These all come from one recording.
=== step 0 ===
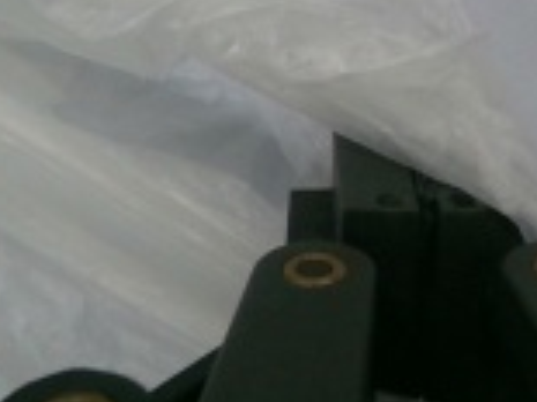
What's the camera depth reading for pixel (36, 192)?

11.0 centimeters

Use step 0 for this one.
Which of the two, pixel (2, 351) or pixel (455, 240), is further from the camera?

pixel (2, 351)

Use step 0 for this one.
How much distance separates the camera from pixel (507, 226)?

8.0 centimeters

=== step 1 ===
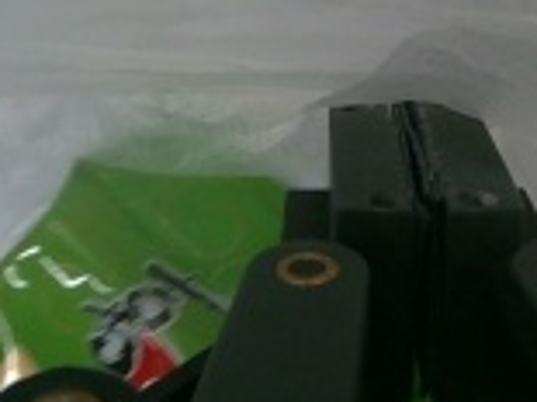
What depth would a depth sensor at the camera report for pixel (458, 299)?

7.9 centimeters

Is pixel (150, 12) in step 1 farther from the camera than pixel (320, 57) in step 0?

yes

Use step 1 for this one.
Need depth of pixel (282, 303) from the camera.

6.8 centimeters

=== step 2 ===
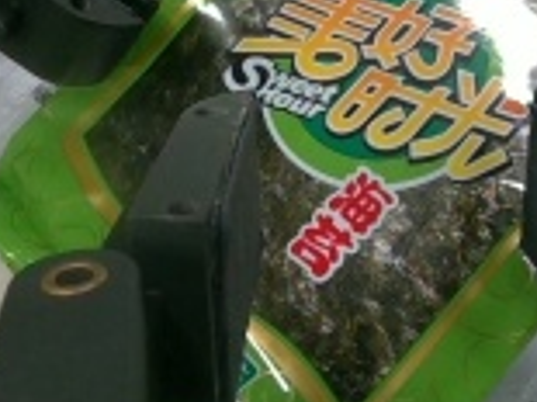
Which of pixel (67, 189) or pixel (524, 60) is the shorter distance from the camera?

pixel (524, 60)

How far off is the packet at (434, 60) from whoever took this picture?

13.6 centimeters

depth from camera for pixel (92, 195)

15.3 centimeters

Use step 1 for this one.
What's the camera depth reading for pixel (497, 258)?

7.7 centimeters

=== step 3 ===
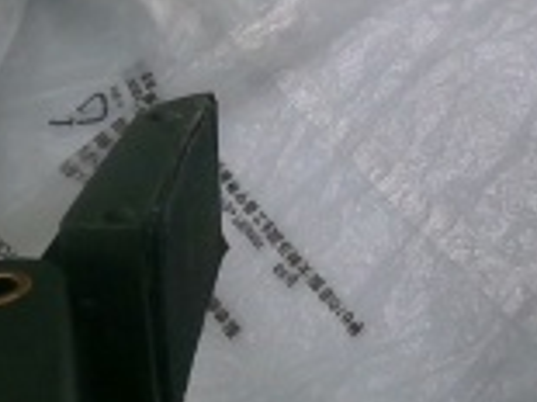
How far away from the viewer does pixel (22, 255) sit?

19.1 centimeters

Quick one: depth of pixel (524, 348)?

14.5 centimeters

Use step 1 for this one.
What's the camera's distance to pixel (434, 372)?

8.1 centimeters

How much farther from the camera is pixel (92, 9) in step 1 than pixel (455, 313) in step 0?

5.3 centimeters

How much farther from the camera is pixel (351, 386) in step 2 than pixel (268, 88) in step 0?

2.3 centimeters

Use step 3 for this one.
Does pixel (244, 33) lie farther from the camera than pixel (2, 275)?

yes

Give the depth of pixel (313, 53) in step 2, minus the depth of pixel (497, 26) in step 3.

-2.6 centimeters

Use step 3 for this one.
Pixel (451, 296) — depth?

15.4 centimeters

